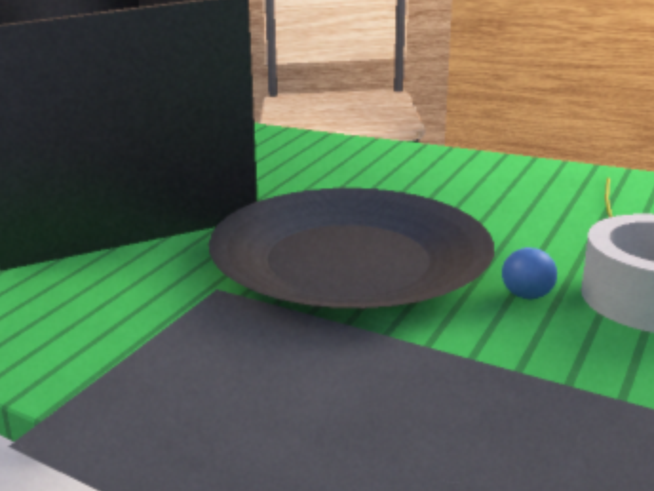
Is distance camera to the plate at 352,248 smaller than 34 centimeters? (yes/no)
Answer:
No
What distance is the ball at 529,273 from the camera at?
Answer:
64.8 centimeters
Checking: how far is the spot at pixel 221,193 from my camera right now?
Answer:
78.6 centimeters
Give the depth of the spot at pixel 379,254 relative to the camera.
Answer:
73.4 centimeters
